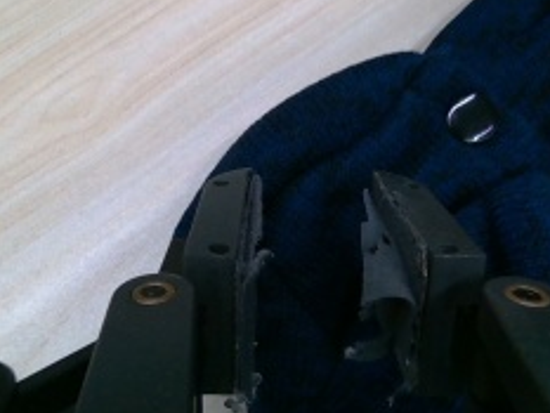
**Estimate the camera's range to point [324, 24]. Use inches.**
6.3

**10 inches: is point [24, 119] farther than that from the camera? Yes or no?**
no

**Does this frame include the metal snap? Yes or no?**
yes

